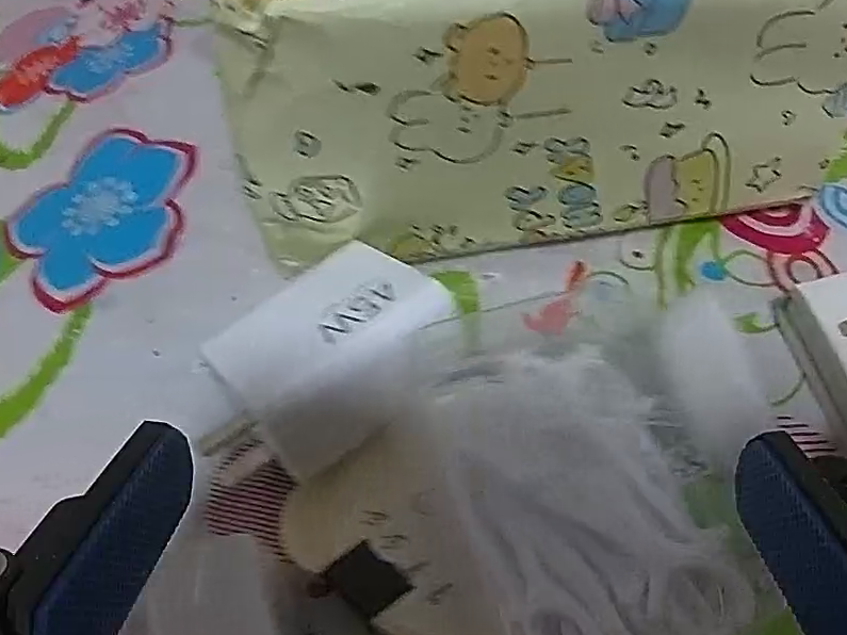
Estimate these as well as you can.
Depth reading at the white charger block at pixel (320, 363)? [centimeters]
It's 15.5 centimetres away.
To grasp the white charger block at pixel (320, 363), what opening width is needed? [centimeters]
It measures about 5.8 centimetres.
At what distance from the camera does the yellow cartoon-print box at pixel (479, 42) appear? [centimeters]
It's roughly 14.8 centimetres from the lens.
